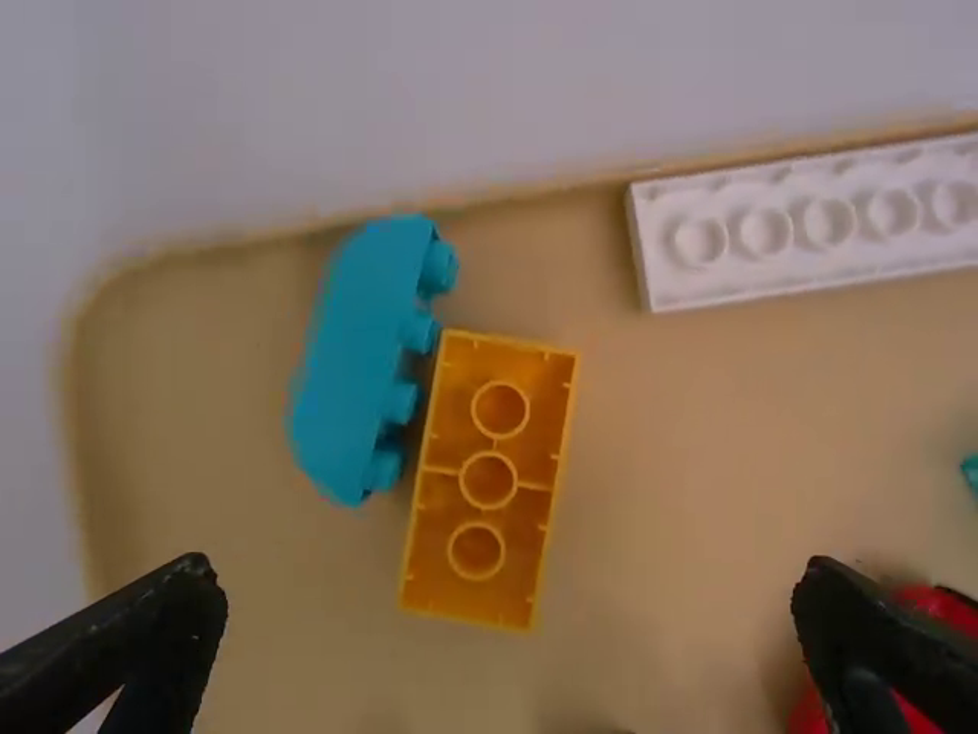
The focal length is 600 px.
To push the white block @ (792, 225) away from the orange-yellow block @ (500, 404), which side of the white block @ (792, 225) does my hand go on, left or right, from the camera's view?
Left.
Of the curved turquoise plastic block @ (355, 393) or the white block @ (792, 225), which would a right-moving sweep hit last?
The white block.
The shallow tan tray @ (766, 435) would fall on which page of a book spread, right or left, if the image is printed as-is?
Right.
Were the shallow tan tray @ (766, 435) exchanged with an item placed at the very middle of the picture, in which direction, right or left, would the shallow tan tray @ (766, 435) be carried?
Left.
